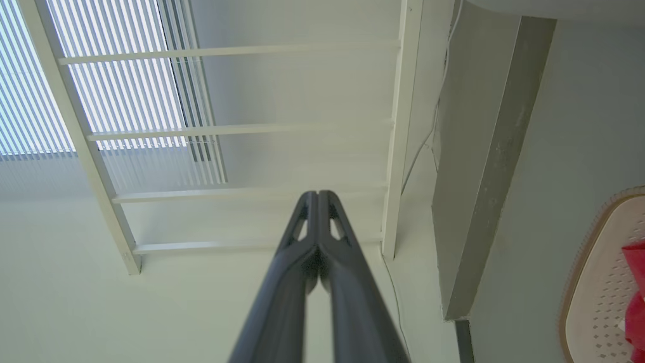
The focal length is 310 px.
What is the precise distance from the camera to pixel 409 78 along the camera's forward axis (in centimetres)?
74.6

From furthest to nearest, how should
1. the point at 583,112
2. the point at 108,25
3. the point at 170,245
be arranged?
the point at 170,245, the point at 108,25, the point at 583,112

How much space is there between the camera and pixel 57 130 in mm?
1061

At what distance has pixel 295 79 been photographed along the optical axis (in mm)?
974

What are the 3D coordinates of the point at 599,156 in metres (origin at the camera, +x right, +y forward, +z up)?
(0.452, 0.511, 0.041)

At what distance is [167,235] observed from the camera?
3.393 ft

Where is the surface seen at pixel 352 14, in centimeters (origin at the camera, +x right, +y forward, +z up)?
(8.7, 89.1, 48.5)

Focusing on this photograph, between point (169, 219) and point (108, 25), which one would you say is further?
point (169, 219)

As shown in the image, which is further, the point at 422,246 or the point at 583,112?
the point at 422,246

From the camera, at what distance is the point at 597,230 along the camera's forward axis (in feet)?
1.231

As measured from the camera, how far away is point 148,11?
73.1 centimetres

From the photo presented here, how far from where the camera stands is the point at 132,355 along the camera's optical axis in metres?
0.935

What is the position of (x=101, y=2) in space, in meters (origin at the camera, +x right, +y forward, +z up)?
(-0.542, 0.711, 0.439)

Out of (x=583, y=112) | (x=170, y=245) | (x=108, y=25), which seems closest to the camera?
(x=583, y=112)

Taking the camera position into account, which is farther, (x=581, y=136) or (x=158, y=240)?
(x=158, y=240)

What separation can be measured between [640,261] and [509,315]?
1.602 ft

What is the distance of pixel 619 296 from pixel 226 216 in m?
0.969

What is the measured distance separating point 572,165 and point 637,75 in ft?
0.589

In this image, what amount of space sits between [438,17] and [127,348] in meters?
1.356

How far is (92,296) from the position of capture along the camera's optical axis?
0.988 metres

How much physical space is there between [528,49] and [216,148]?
86.6cm

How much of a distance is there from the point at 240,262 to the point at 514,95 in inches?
35.07

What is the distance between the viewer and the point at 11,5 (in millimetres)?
844
